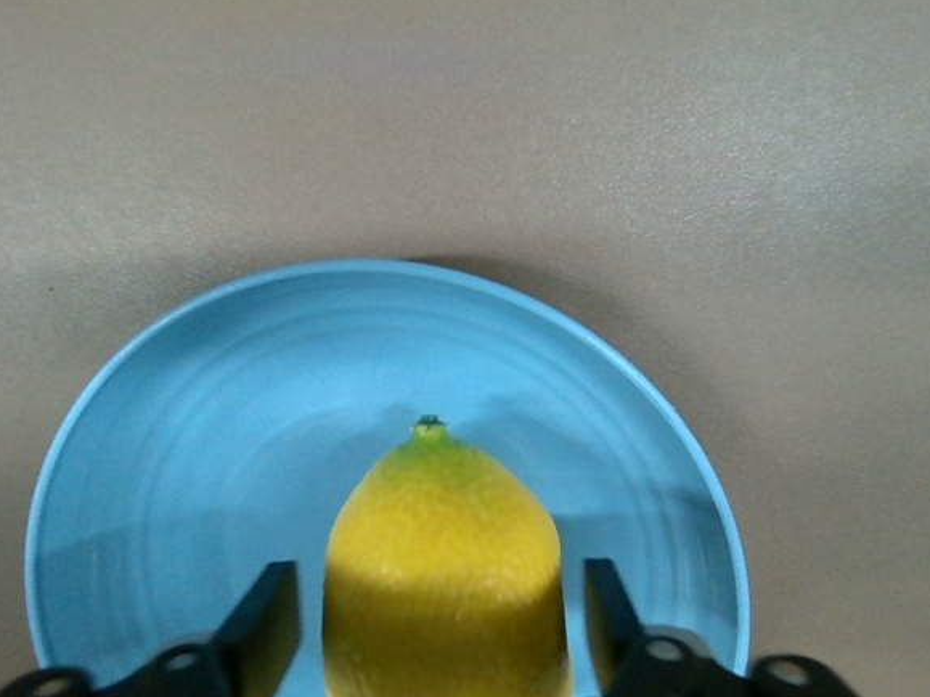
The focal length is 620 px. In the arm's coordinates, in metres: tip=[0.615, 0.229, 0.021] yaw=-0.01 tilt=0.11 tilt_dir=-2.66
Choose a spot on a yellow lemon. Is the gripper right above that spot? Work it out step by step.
Yellow lemon: at (445, 527)
Going straight down, the gripper lands at: (441, 578)
Gap right in the image: about 0.005 m
Gap up in the image: about 0.026 m
Image right, in the arm's axes = (cos(yaw), sin(yaw)) = (cos(-0.01), sin(-0.01)) = (1.000, -0.010)
Image up, in the arm's axes = (-sin(yaw), cos(yaw)) = (0.010, 1.000)
Move = gap right * image right + gap up * image up = 0.005 * (1.000, -0.010) + 0.026 * (0.010, 1.000) = (0.005, 0.026) m
Target = tip + move = (0.615, 0.229) + (0.005, 0.026) = (0.620, 0.255) m
Distance to move = sqrt(0.005^2 + 0.026^2) = 0.026 m
Lined up (within 0.02 m)? 0.026 >= 0.02, so no
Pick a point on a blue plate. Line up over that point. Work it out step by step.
Blue plate: at (206, 431)
Going straight down, the gripper lands at: (441, 578)
Gap right in the image: about -0.073 m
Gap up in the image: about 0.033 m
Image right, in the arm's axes = (cos(yaw), sin(yaw)) = (cos(-0.01), sin(-0.01)) = (1.000, -0.010)
Image up, in the arm's axes = (-sin(yaw), cos(yaw)) = (0.010, 1.000)
Move = gap right * image right + gap up * image up = -0.073 * (1.000, -0.010) + 0.033 * (0.010, 1.000) = (-0.073, 0.034) m
Target = tip + move = (0.615, 0.229) + (-0.073, 0.034) = (0.542, 0.263) m
Distance to move = sqrt((-0.073)^2 + 0.034^2) = 0.081 m
Lined up before moving (within 0.02 m)? 0.081 >= 0.02, so no
